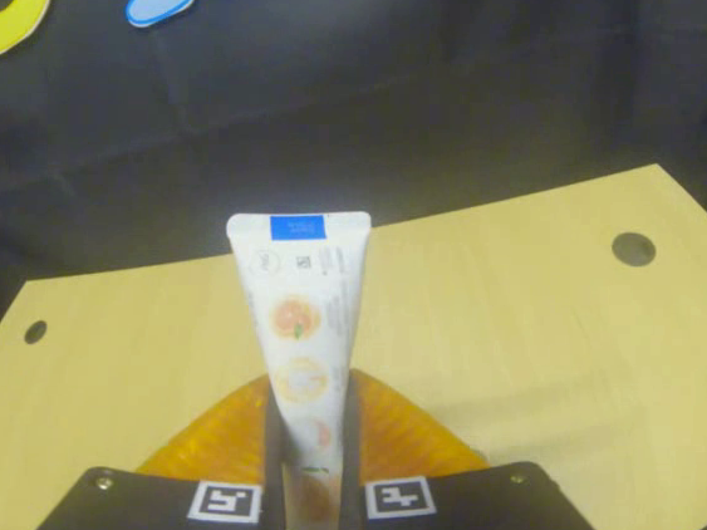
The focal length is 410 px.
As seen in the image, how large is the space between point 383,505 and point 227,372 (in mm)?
323

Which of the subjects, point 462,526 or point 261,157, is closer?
point 462,526

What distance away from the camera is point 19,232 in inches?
23.84

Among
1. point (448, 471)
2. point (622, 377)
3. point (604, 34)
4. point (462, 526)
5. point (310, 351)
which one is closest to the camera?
point (462, 526)

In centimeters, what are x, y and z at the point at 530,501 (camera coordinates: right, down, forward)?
(3.9, 5.6, 6.7)

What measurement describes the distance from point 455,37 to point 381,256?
292 millimetres

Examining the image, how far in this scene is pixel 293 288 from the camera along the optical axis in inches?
4.12

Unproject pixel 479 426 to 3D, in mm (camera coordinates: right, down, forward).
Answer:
(102, 144, 293)

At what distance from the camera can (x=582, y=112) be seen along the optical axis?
44.1cm

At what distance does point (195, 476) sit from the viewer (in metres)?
0.079

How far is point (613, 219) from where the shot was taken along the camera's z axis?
1.414 ft

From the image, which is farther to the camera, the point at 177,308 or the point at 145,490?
the point at 177,308

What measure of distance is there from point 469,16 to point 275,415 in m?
0.442

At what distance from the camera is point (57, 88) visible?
0.409 meters

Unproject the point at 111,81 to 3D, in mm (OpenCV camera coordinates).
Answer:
(-299, -261, 407)

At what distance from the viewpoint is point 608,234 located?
41.6 cm

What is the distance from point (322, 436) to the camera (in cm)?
12.2

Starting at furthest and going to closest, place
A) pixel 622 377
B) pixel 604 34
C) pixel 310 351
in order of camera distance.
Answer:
pixel 604 34, pixel 622 377, pixel 310 351

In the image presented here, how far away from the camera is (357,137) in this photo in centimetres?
45.9

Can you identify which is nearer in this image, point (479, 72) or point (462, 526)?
point (462, 526)

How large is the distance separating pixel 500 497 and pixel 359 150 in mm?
453

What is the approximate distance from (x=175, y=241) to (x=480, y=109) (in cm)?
47.6

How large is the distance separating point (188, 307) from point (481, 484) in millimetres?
434
